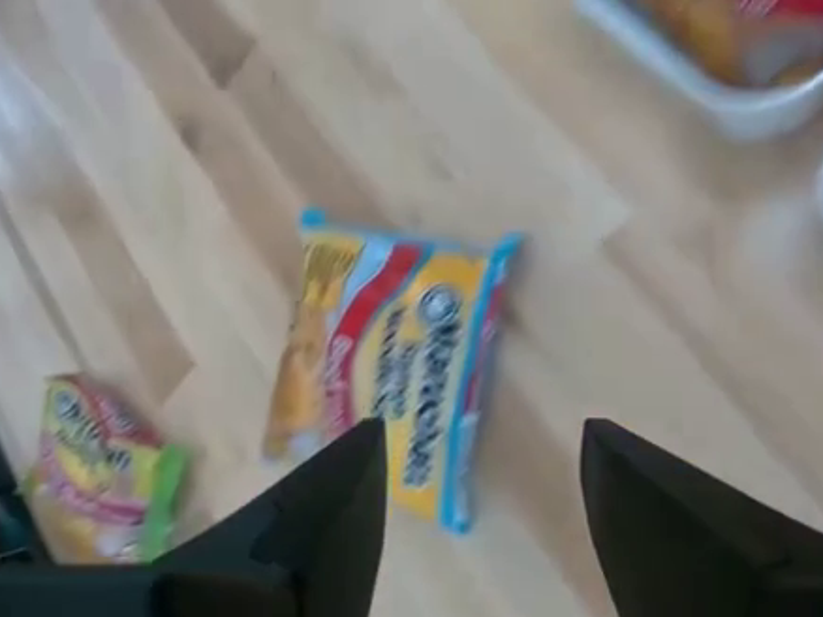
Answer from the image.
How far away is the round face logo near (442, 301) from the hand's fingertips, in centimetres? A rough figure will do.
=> 18 cm
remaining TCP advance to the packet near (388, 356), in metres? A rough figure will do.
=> 0.17 m
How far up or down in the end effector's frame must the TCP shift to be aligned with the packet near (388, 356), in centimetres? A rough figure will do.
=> down: 5 cm
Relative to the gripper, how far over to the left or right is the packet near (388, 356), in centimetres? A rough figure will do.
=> left: 3 cm
